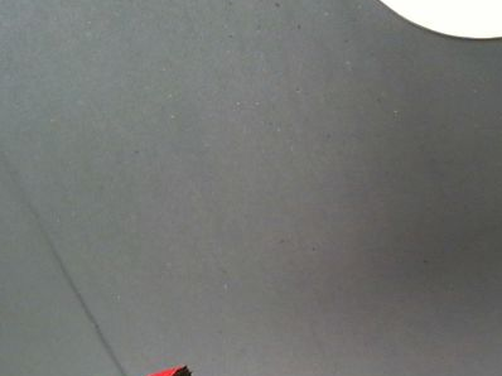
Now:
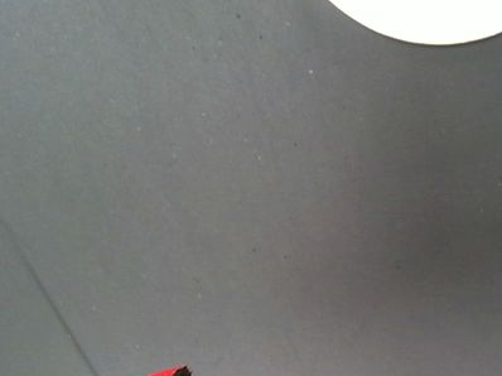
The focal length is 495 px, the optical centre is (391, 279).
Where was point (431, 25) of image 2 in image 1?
[471, 19]
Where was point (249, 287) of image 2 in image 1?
[275, 278]
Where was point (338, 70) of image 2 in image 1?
[375, 61]
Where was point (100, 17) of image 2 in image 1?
[138, 2]
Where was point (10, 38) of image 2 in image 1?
[48, 22]
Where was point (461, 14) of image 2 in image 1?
[500, 8]
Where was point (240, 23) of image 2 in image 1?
[279, 12]
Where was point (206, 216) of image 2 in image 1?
[236, 206]
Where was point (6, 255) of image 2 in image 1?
[33, 242]
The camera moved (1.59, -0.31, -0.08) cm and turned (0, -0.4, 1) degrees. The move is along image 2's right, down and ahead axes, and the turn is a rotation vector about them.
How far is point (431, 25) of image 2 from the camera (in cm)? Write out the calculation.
Same point in image 1: (471, 19)
Lens distortion: small
With the camera's turn undone = (471, 19) rotated by (0, 0.4, -1) degrees = (470, 17)
Shift in x = 470 - 431 = 39 px
Pixels from centre = 470 - 391 = 79 px
Depth = (focal length * move right - pixels from centre * move ahead) / shift = (495 * 1.59 - 79 * (-0.08)) / 39 = (787.05 - (-6.32)) / 39 = 793.37 / 39 = 20.3 cm
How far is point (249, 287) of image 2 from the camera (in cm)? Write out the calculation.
Same point in image 1: (275, 278)
Lens distortion: small
With the camera's turn undone = (275, 278) rotated by (0, 0.4, -1) degrees = (279, 280)
Shift in x = 279 - 249 = 30 px
Pixels from centre = 279 - 391 = -112 px
Depth = (focal length * move right - pixels from centre * move ahead) / shift = (495 * 1.59 - (-112) * (-0.08)) / 30 = (787.05 - 8.96) / 30 = 778.09 / 30 = 25.9 cm
